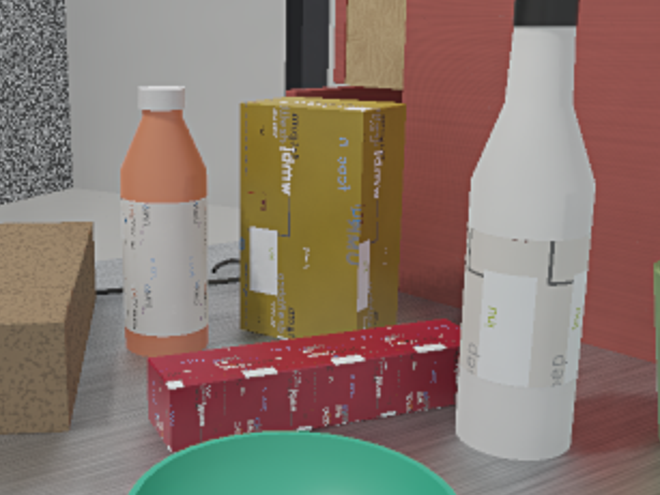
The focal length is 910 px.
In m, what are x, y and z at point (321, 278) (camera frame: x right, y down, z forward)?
(-0.007, 0.021, 0.610)

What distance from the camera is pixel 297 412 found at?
19.38 inches

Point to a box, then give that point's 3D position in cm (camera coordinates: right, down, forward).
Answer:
(321, 214), at (-0.6, -2.2, 60.0)

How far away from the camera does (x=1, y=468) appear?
0.44 m

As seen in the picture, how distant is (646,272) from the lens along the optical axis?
0.61 meters

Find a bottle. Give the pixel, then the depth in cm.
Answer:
(164, 231), 57.4 cm

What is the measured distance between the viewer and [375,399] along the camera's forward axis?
0.51 meters

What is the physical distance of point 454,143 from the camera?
2.286 ft

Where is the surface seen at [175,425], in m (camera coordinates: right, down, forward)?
(-0.080, 0.091, 0.461)

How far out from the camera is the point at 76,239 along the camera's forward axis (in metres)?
0.64

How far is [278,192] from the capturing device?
613 millimetres

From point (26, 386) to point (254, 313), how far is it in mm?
204

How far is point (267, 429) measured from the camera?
1.596 ft
